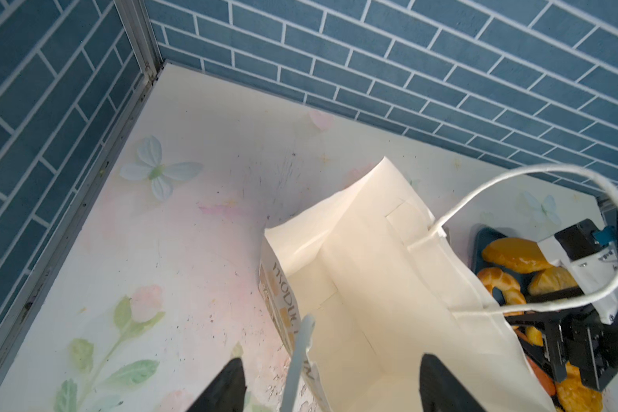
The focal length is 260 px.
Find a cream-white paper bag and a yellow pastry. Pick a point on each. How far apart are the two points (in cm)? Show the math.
Cream-white paper bag: pixel (382, 292), depth ≈ 31.6 cm
Yellow pastry: pixel (512, 252), depth ≈ 50.7 cm
Gap in the image plane ≈ 28.9 cm
Depth gap = 50.7 - 31.6 = 19.1 cm
Total distance = sqrt(gap in the image plane^2 + depth gap^2) = sqrt(28.9^2 + 19.1^2) = 34.6 cm
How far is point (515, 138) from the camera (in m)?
0.62
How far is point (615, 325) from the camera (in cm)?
25.3
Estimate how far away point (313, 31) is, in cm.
46.9
